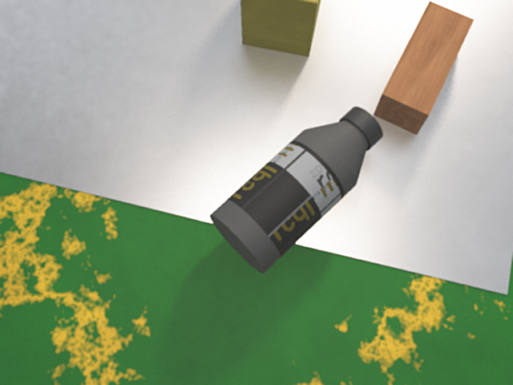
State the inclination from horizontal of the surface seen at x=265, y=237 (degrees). around 31 deg
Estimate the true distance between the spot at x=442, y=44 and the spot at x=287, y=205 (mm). around 172 mm
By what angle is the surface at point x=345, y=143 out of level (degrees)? around 30 deg
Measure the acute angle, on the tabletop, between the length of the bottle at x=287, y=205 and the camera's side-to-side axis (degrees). around 44 deg
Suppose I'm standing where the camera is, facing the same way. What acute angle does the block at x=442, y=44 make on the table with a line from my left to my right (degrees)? around 63 deg
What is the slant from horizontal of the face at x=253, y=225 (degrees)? around 8 deg
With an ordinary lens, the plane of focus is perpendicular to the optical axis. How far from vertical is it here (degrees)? around 72 deg
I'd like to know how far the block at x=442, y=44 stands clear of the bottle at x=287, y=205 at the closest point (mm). around 20 mm
